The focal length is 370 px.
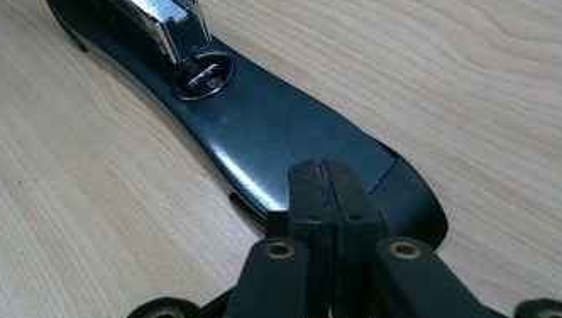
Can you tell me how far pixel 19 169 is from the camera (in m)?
0.16

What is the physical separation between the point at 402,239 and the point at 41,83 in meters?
0.20

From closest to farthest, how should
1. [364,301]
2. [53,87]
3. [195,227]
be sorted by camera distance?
[364,301] → [195,227] → [53,87]

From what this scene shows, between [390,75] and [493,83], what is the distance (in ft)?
0.14

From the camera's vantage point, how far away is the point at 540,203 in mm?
121

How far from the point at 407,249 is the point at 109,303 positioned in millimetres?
102

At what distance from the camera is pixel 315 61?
0.17m

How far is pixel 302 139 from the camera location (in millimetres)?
132

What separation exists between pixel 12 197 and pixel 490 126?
19.4 cm

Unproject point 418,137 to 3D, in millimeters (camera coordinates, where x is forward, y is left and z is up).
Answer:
(142, -53, 8)

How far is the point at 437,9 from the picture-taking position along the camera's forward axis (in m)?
0.18

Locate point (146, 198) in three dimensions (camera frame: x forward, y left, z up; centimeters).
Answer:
(14.3, 5.2, -1.6)

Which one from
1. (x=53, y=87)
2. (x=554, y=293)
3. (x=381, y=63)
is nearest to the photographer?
(x=554, y=293)

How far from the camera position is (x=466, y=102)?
148 millimetres

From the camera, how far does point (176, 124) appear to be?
0.15 metres

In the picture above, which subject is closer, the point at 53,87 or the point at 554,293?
the point at 554,293

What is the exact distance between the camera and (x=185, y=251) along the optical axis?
0.13 metres

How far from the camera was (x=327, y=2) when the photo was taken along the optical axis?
19.6cm

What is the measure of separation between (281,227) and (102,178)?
0.10m

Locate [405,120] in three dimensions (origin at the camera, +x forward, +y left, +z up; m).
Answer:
(0.147, -0.050, 0.015)

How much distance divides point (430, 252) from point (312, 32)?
0.466ft

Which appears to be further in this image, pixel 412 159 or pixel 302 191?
pixel 412 159

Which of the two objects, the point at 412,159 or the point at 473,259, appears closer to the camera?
the point at 473,259
